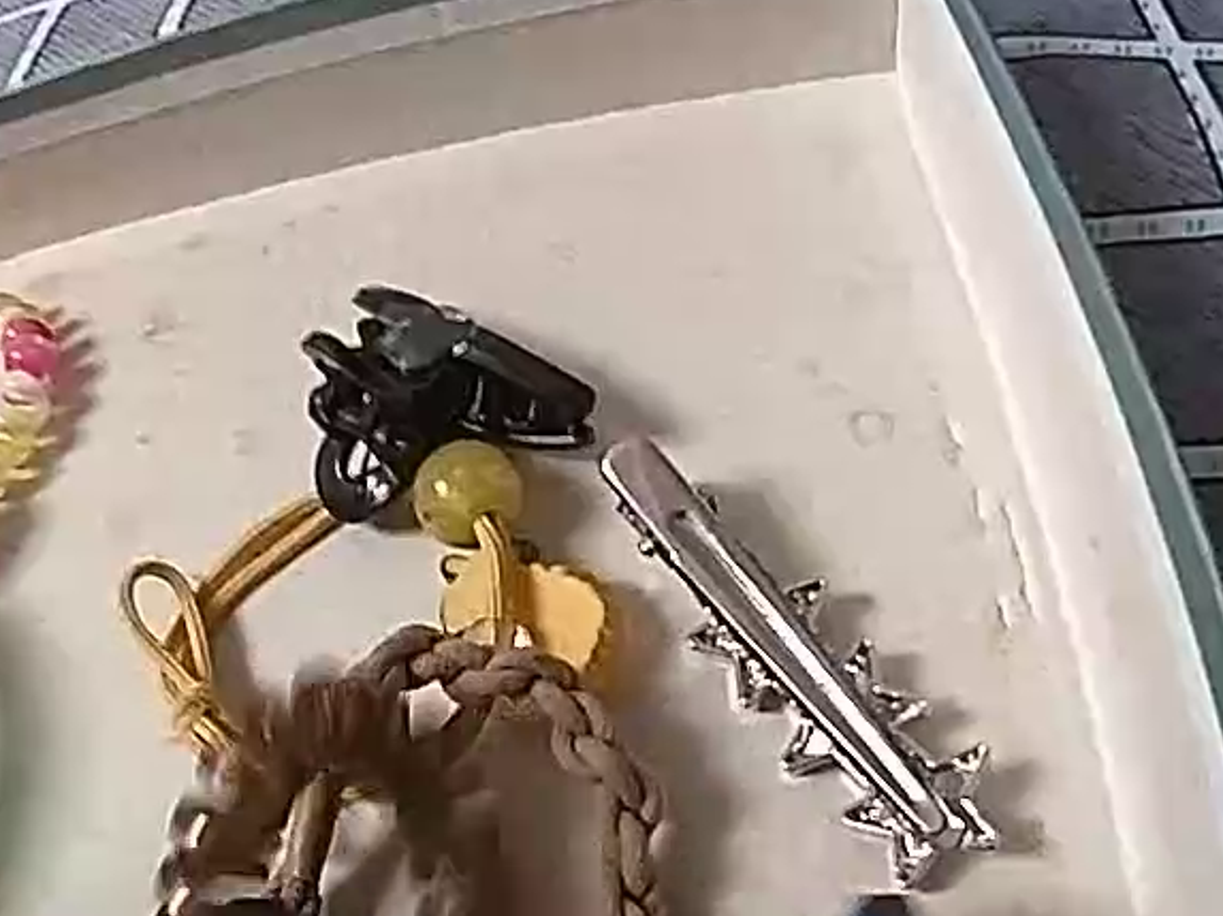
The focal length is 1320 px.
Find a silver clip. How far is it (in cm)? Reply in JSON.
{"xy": [916, 808], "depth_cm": 13.8}
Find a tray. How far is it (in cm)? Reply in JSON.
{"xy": [737, 171], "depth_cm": 19.7}
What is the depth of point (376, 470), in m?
0.17
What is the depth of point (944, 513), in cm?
16.1
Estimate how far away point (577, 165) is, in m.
0.20
